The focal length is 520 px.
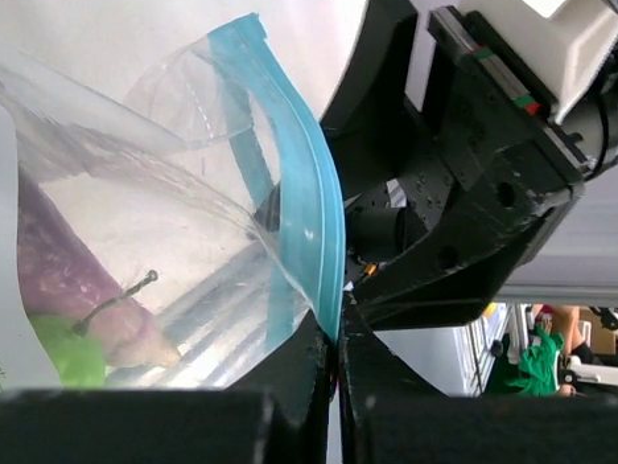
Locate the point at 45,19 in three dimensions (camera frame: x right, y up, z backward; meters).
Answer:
(-0.153, 0.124, -0.309)

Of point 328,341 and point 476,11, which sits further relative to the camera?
point 476,11

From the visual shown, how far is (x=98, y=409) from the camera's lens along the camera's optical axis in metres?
0.04

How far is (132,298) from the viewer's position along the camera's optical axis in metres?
0.35

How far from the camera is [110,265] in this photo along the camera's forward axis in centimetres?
33.2

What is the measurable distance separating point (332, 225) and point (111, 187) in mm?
240

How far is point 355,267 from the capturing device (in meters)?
0.58

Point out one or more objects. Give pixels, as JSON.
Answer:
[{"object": "zipper", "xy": [308, 234]}]

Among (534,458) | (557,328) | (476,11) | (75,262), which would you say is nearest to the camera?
(534,458)

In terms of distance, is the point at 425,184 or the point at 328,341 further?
the point at 425,184

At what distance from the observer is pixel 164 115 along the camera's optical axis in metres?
0.37

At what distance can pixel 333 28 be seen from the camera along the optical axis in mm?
592

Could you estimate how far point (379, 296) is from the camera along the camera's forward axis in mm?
201

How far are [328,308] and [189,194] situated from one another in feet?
0.91

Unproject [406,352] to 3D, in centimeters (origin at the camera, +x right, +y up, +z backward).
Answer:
(13.9, -17.2, -73.0)

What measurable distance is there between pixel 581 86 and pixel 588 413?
0.483 ft

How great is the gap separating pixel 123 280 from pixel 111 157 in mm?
80

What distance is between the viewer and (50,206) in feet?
0.96
